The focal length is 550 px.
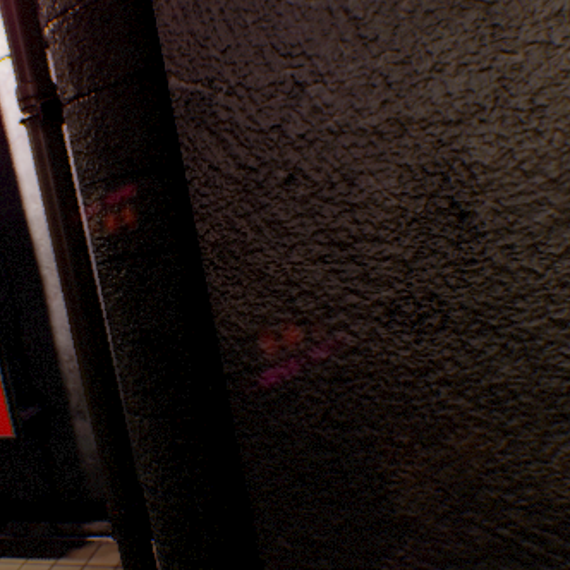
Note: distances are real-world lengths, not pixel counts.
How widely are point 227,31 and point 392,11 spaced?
0.55 m

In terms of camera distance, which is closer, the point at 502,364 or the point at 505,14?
the point at 505,14

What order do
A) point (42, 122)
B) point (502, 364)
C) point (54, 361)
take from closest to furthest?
point (502, 364) → point (42, 122) → point (54, 361)

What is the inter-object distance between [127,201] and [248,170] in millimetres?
782

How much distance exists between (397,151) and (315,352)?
764 mm

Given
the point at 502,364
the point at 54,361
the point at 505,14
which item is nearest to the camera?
the point at 505,14

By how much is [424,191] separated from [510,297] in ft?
1.46

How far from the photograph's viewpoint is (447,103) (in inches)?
73.9

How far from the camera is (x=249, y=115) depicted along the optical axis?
6.46ft

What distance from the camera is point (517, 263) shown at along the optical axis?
194 cm

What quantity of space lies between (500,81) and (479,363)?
0.92 metres

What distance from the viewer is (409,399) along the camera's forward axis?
6.80 ft

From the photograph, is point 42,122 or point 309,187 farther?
point 42,122

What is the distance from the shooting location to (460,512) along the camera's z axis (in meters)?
2.12

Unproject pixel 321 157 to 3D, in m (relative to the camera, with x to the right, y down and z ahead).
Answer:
(0.11, -0.45, 1.96)

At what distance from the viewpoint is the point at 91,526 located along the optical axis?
5.46 m

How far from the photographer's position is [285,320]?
209 cm

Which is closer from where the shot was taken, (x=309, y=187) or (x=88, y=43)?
(x=309, y=187)

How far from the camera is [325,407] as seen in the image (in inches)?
83.7

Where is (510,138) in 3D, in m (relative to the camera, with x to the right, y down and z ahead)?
(0.69, -0.47, 1.87)

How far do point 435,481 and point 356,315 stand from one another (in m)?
0.66

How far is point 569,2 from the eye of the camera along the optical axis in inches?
70.2

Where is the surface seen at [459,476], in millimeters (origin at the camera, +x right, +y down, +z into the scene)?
(590, 671, 2097)
